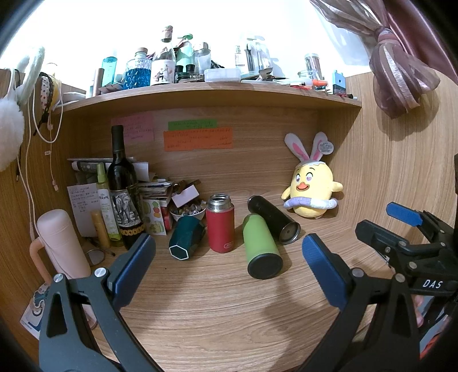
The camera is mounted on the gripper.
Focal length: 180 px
Q1. Taking depth into account, what's the distance between the green cup at pixel x=260, y=249 and the dark teal cup at pixel x=185, y=237?
A1. 15.6 cm

Q2. Taking depth into account, what's the distance between the yellow chick plush at pixel x=310, y=192 and the wine bottle at pixel x=122, y=195?
A2. 47.8 cm

Q3. Taking depth into account, what's the distance between the wooden desk at pixel x=229, y=300 and the black cup at pixel x=273, y=218?
A3. 23.0 cm

Q4. Taking depth into account, what's the distance between the red cup at pixel x=220, y=224 and the cluttered shelf at pixel x=212, y=94?
A4. 26.4 cm

Q5. What does the dark teal cup at pixel x=185, y=237 measure across?
A5. 6.1 cm

